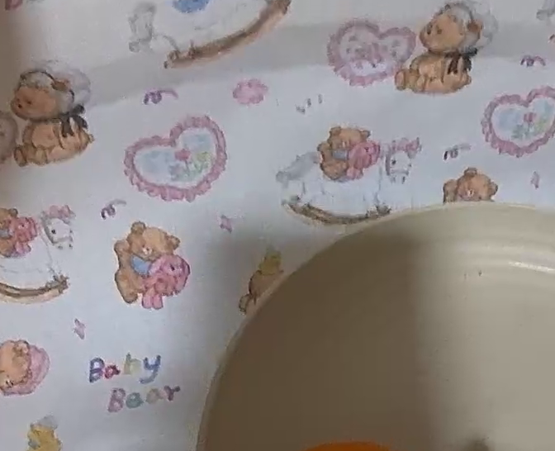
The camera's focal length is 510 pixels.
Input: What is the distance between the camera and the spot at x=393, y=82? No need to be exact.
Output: 17cm
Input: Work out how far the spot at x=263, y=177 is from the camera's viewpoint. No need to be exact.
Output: 19cm
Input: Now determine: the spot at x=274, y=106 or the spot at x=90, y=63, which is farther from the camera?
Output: the spot at x=274, y=106
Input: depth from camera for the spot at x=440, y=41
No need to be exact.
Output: 16cm
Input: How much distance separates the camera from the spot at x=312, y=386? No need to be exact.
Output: 15cm
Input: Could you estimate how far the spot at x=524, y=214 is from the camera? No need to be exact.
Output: 18cm
